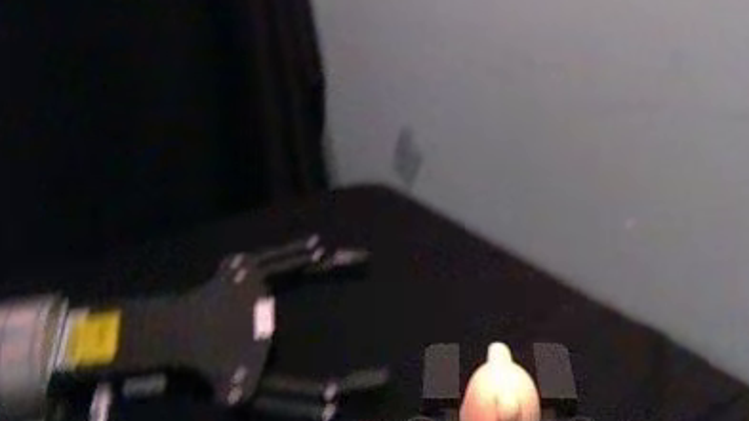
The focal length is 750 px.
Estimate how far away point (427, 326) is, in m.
0.588
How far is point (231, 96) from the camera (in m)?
0.979
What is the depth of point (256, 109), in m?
0.966
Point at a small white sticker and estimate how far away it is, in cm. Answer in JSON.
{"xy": [263, 309], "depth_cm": 36.4}
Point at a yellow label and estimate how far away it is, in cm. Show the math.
Pixel: (94, 330)
Opposite edges: (67, 339), (117, 339)
Span in pixels = 117 - 67 = 50 px
Real span ≈ 2.2 cm
Distance = focal length · real span / span in pixels = 750 · 2.2 / 50 = 33.0 cm
